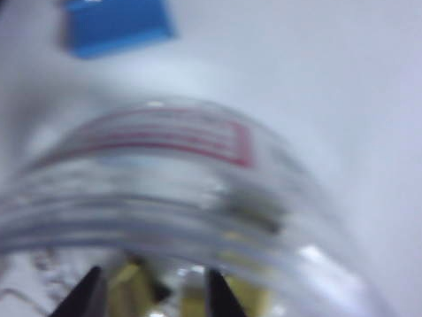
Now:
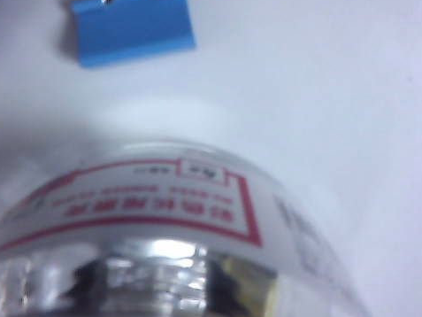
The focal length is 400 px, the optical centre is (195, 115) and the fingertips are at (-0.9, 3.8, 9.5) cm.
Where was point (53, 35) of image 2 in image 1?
[53, 31]
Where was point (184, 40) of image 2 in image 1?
[163, 31]
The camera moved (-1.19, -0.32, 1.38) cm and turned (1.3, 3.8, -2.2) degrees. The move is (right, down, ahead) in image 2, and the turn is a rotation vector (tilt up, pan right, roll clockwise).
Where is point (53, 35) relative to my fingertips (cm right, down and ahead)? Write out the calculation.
In image 1: (53, 31)
Lens distortion: small
With the camera's turn undone = (53, 31) rotated by (-1.3, -3.8, 2.2) degrees = (26, 32)
Disparity in x = 26 - 53 = -27 px
Pixels from centre = 26 - 195 = -169 px
Depth = (focal length * move right - pixels from centre * move ahead) / disparity = (400 * (-1.19) - (-169) * 1.38) / (-27) = (-476 - (-233.22)) / (-27) = -242.78 / (-27) = 9.0 cm
Right of the camera = (x - centre x) * depth / focal length = (53 - 195) * 9.0 / 400 = -3.2 cm
Down from the camera = (y - centre y) * depth / focal length = (35 - 115) * 9.0 / 400 = -1.8 cm
From the fingertips = (right, down, depth) - fingertips = (-3.2, -1.8, 9.0) - (-0.9, 3.8, 9.5) = (-2.3, -5.6, -0.5) cm
Would the fingertips close on that exact spot? no
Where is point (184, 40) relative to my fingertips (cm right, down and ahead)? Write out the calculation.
In image 1: (163, 31)
Lens distortion: small
With the camera's turn undone = (163, 31) rotated by (-1.3, -3.8, 2.2) degrees = (139, 38)
Disparity in x = 139 - 184 = -45 px
Pixels from centre = 139 - 195 = -56 px
Depth = (focal length * move right - pixels from centre * move ahead) / disparity = (400 * (-1.19) - (-56) * 1.38) / (-45) = (-476 - (-77.28)) / (-45) = -398.72 / (-45) = 8.9 cm
Right of the camera = (x - centre x) * depth / focal length = (184 - 195) * 8.9 / 400 = -0.2 cm
Down from the camera = (y - centre y) * depth / focal length = (40 - 115) * 8.9 / 400 = -1.7 cm
From the fingertips = (right, down, depth) - fingertips = (-0.2, -1.7, 8.9) - (-0.9, 3.8, 9.5) = (0.7, -5.5, -0.6) cm
Would the fingertips close on that exact spot? no
